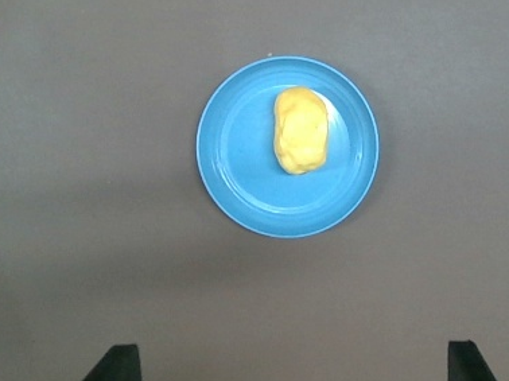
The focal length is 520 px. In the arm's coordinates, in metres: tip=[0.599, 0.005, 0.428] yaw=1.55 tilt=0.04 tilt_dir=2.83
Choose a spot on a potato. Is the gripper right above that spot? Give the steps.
Potato: at (299, 129)
Where the gripper would land: (312, 184)
Error right in the image ~ -0.011 m
Error up in the image ~ 0.062 m
Image right, in the arm's axes = (cos(yaw), sin(yaw)) = (cos(1.55), sin(1.55)) = (0.021, 1.000)
Image up, in the arm's axes = (-sin(yaw), cos(yaw)) = (-1.000, 0.021)
Move = error right * image right + error up * image up = -0.011 * (0.021, 1.000) + 0.062 * (-1.000, 0.021) = (-0.062, -0.010) m
Goal = tip + move = (0.599, 0.005) + (-0.062, -0.010) = (0.537, -0.005) m
Length of the move = sqrt((-0.062)**2 + (-0.010)**2) = 0.063 m
Lined up (within 0.02 m)? 0.063 >= 0.02, so no
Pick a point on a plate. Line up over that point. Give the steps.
Plate: at (232, 172)
Where the gripper would land: (312, 184)
Error right in the image ~ -0.088 m
Error up in the image ~ 0.014 m
Image right, in the arm's axes = (cos(yaw), sin(yaw)) = (cos(1.55), sin(1.55)) = (0.021, 1.000)
Image up, in the arm's axes = (-sin(yaw), cos(yaw)) = (-1.000, 0.021)
Move = error right * image right + error up * image up = -0.088 * (0.021, 1.000) + 0.014 * (-1.000, 0.021) = (-0.016, -0.088) m
Goal = tip + move = (0.599, 0.005) + (-0.016, -0.088) = (0.583, -0.083) m
Length of the move = sqrt((-0.016)**2 + (-0.088)**2) = 0.089 m
Lined up before moving (within 0.02 m)? 0.089 >= 0.02, so no
